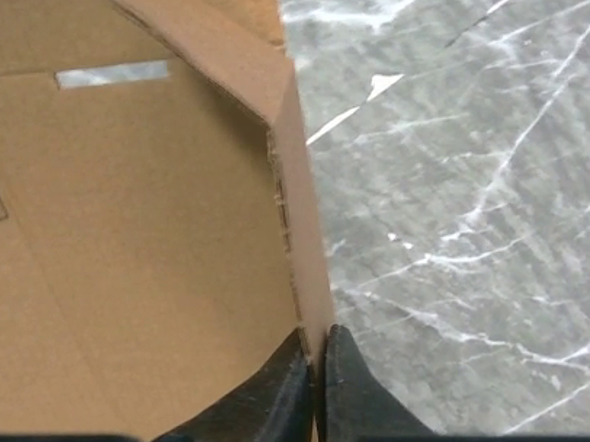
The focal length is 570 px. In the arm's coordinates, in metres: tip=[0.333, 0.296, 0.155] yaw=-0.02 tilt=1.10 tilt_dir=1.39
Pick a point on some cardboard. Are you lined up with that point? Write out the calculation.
Cardboard: pixel (92, 256)
Spot straight below the gripper: (246, 359)
Gap right in the image ≈ -0.061 m
Gap up in the image ≈ 0.025 m
Image right, in the arm's axes = (cos(yaw), sin(yaw)) = (cos(-0.02), sin(-0.02)) = (1.000, -0.020)
Image up, in the arm's axes = (-sin(yaw), cos(yaw)) = (0.020, 1.000)
Move = gap right × image right + gap up × image up = -0.061 × (1.000, -0.020) + 0.025 × (0.020, 1.000) = (-0.060, 0.026) m
Target = tip + move = (0.333, 0.296) + (-0.060, 0.026) = (0.273, 0.322) m
Distance to move = √((-0.060)² + 0.026²) = 0.065 m
Lined up (within 0.02 m)? 0.065 ≥ 0.02, so no
